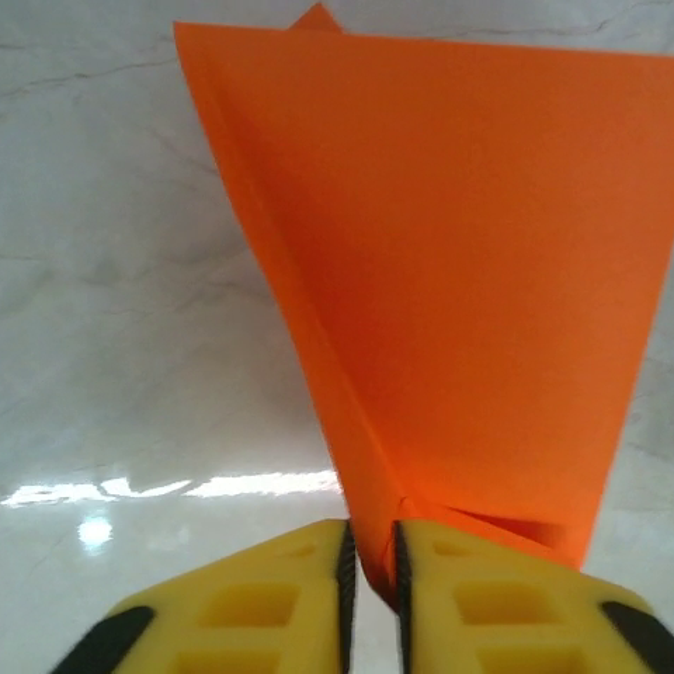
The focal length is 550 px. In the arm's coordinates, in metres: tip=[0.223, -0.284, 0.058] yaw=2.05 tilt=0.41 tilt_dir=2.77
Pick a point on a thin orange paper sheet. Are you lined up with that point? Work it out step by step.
Thin orange paper sheet: at (457, 209)
Going straight down, the gripper lands at: (318, 456)
Offset right in the image: about 0.033 m
Offset up in the image: about 0.057 m
Image right, in the arm's axes = (cos(yaw), sin(yaw)) = (cos(2.05), sin(2.05)) = (-0.461, 0.887)
Image up, in the arm's axes = (-sin(yaw), cos(yaw)) = (-0.887, -0.461)
Move = offset right * image right + offset up * image up = 0.033 * (-0.461, 0.887) + 0.057 * (-0.887, -0.461) = (-0.066, 0.003) m
Target = tip + move = (0.223, -0.284) + (-0.066, 0.003) = (0.157, -0.281) m
Distance to move = sqrt((-0.066)^2 + 0.003^2) = 0.066 m
Lined up (within 0.02 m)? 0.066 >= 0.02, so no
